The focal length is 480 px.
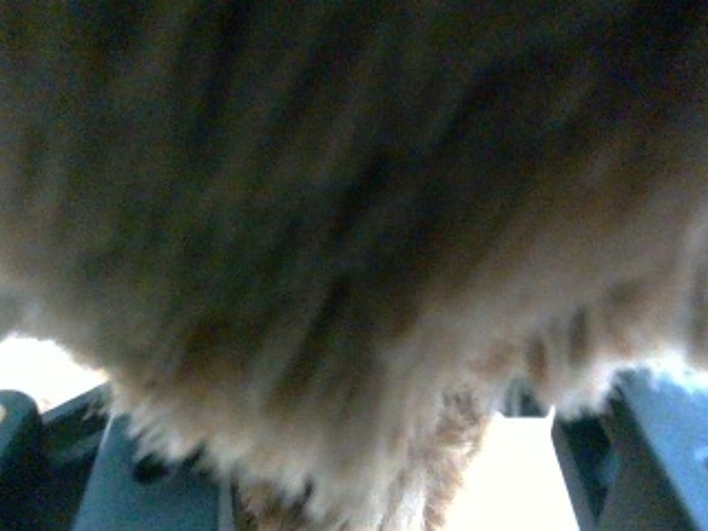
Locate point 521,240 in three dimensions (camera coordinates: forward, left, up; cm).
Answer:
(4.8, -1.7, 0.3)

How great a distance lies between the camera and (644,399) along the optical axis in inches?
2.54

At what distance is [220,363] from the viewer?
0.06 metres

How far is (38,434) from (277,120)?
5.6 cm

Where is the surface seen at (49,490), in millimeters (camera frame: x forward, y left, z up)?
(66, 43, -32)

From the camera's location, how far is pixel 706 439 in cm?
5.8

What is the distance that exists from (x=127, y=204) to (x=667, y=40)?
0.05 meters

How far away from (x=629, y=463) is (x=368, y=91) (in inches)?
2.19

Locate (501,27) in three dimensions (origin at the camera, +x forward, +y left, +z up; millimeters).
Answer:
(42, -13, 21)

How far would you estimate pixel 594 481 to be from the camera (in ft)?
0.22

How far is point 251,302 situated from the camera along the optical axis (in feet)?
0.17

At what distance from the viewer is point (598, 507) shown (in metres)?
0.07

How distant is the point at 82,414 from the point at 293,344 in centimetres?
4.0

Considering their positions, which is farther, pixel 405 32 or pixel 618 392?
pixel 618 392

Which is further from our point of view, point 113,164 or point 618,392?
point 618,392

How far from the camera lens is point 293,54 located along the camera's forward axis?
4.2cm

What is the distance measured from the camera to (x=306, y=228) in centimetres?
4.9

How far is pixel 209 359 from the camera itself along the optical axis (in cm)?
5.5
